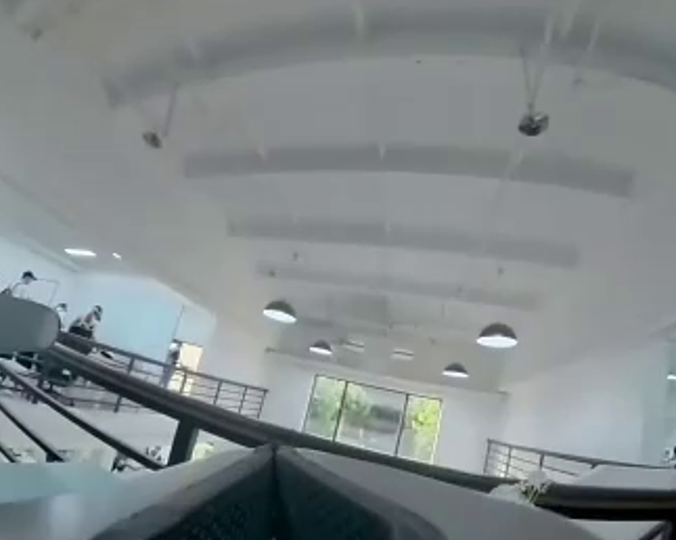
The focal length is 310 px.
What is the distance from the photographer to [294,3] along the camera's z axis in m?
1.995

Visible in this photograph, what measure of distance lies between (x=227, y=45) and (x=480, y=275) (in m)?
4.189

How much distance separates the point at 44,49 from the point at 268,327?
5.662m

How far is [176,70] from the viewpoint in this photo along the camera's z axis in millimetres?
2537

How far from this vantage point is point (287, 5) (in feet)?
6.618

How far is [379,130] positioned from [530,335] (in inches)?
174.96

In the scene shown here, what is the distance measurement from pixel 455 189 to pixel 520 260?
149.0 cm

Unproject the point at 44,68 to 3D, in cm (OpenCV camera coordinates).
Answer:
(-276.7, -211.7, 203.4)

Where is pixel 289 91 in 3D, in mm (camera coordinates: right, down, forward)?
(-401, -1675, 2738)

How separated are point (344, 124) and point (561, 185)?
2301mm

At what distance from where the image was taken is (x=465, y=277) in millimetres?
4641

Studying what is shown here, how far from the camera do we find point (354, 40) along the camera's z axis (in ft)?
7.376

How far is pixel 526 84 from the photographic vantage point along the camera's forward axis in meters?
2.254

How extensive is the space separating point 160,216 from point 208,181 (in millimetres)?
905

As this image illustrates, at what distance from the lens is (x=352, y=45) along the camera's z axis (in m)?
2.265

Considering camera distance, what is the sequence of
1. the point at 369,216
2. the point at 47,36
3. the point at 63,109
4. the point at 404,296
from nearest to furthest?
the point at 47,36 → the point at 63,109 → the point at 369,216 → the point at 404,296

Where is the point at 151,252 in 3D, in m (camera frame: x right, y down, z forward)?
(-2.756, -0.305, 4.197)

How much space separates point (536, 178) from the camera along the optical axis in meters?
3.056

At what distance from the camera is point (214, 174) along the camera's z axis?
12.133 ft

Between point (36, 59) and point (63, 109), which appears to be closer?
point (36, 59)

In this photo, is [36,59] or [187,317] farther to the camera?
[187,317]

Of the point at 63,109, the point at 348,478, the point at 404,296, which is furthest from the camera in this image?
the point at 404,296

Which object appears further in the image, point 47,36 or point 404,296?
point 404,296
